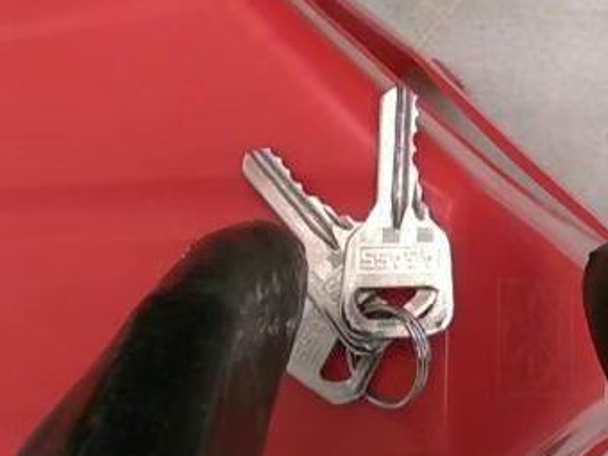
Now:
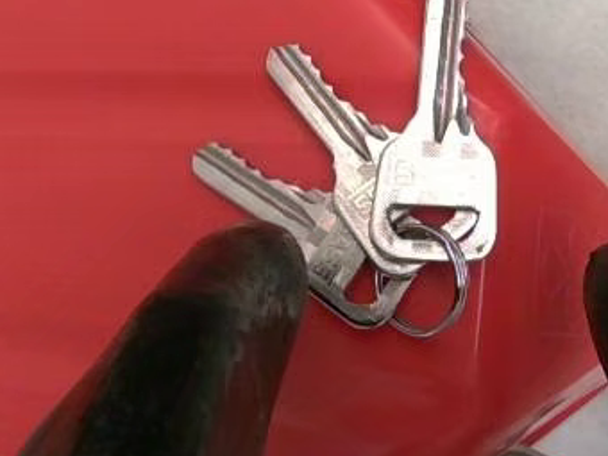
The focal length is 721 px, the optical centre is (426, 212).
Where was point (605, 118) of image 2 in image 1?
[602, 167]
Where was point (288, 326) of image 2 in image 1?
on the gripper
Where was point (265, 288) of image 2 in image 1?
on the gripper
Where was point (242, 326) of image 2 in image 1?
on the gripper
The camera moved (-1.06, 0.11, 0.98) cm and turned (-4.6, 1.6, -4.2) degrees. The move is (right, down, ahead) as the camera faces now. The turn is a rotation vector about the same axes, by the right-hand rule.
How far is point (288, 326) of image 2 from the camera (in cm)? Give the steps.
In image 1: it moves with the camera, so can't triangulate
Depth by eye ≈ 9.3 cm
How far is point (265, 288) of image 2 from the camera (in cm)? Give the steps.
In image 1: it moves with the camera, so can't triangulate
Depth by eye ≈ 8.3 cm
